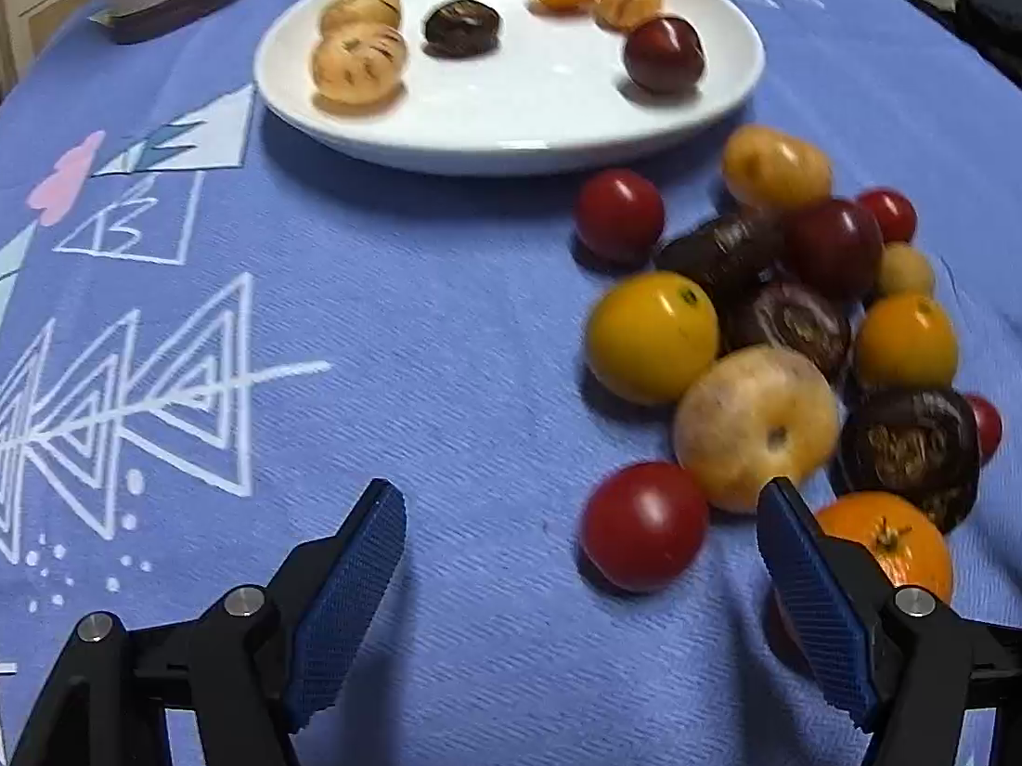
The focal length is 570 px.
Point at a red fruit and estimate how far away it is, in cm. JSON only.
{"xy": [643, 525], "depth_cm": 12.4}
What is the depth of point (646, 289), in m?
0.151
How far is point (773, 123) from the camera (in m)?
0.271
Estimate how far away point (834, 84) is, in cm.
31.0
